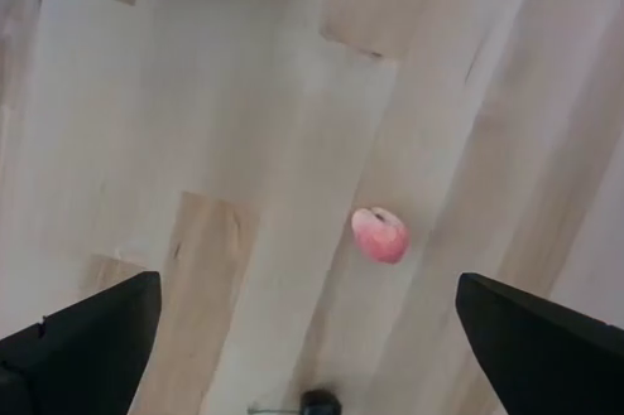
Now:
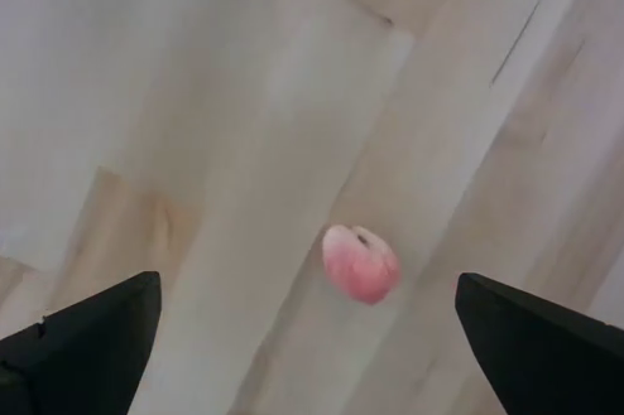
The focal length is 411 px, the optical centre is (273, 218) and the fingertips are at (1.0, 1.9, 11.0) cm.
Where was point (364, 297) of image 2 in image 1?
[386, 259]
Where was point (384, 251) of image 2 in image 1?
[396, 223]
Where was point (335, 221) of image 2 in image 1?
[358, 205]
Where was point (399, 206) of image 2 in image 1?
[405, 187]
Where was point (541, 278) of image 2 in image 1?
[525, 235]
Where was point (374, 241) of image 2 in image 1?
[388, 217]
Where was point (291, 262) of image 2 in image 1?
[329, 240]
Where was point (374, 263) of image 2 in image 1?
[389, 233]
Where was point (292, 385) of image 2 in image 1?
[344, 333]
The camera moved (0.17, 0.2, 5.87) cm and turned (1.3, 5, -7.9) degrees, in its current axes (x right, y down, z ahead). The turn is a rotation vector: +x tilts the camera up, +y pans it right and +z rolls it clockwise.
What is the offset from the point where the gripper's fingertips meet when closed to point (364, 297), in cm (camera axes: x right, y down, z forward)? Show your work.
Match in image 1: (386, 259)
Lens distortion: small
Corrected for the turn = (386, 259) rotated by (-1.3, -5, 7.9) degrees = (341, 280)
Disparity in x = 341 − 364 = -23 px
Pixels from centre = 341 − 273 = 68 px
Depth = (focal length × move right − pixels from centre × move ahead) / disparity = (411 × 0.17 − 68 × 5.87) / (-23) = (69.87 − 399.16) / (-23) = -329.29 / (-23) = 14.3 cm
Right of the camera = (x − centre x) × depth / focal length = (364 − 273) × 14.3 / 411 = 3.2 cm
Down from the camera = (y − centre y) × depth / focal length = (297 − 218) × 14.3 / 411 = 2.7 cm
From the fingertips = (right, down, depth) − fingertips = (3.2, 2.7, 14.3) − (1.0, 1.9, 11.0) = (2.2, 0.8, 3.3) cm
Between the fingers? no
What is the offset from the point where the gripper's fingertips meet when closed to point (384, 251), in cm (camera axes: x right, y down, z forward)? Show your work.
Match in image 1: (396, 223)
Lens distortion: small
Corrected for the turn = (396, 223) rotated by (-1.3, -5, 7.9) degrees = (356, 246)
Disparity in x = 356 − 384 = -28 px
Pixels from centre = 356 − 273 = 83 px
Depth = (focal length × move right − pixels from centre × move ahead) / disparity = (411 × 0.17 − 83 × 5.87) / (-28) = (69.87 − 487.21) / (-28) = -417.34 / (-28) = 14.9 cm
Right of the camera = (x − centre x) × depth / focal length = (384 − 273) × 14.9 / 411 = 4.0 cm
Down from the camera = (y − centre y) × depth / focal length = (251 − 218) × 14.9 / 411 = 1.2 cm
From the fingertips = (right, down, depth) − fingertips = (4.0, 1.2, 14.9) − (1.0, 1.9, 11.0) = (3.0, -0.7, 3.9) cm
Between the fingers? no
